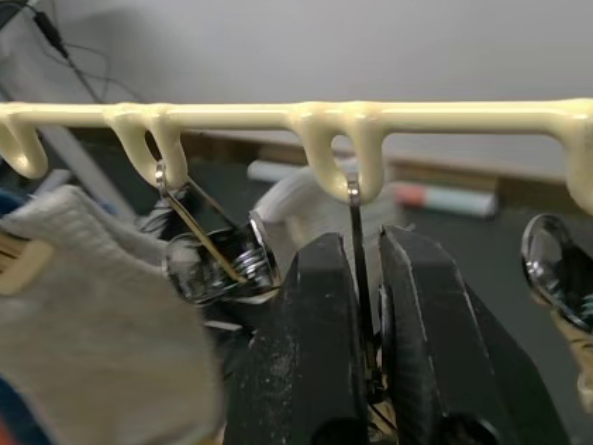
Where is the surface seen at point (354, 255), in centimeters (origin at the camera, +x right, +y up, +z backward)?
(1.0, -0.6, -9.6)

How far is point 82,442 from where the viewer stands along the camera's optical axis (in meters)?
0.259

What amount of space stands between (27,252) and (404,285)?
15.4 centimetres

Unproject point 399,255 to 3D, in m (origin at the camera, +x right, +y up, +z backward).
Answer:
(0.016, -0.005, -0.084)

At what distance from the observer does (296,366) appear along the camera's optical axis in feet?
0.213

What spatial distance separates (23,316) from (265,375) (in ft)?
0.533

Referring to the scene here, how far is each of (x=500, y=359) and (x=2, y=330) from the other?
0.184m

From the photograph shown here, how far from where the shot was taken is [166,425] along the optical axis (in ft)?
0.933

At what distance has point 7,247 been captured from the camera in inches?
7.27

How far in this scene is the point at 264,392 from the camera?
0.065 metres

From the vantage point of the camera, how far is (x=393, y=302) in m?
0.082

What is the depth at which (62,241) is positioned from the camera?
0.640 feet

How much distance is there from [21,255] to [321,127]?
13.2 centimetres

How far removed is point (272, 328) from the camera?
2.86 inches

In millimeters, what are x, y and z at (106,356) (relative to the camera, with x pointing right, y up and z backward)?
(-79, -56, -235)

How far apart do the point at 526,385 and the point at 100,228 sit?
17.1 cm

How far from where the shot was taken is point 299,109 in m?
0.108
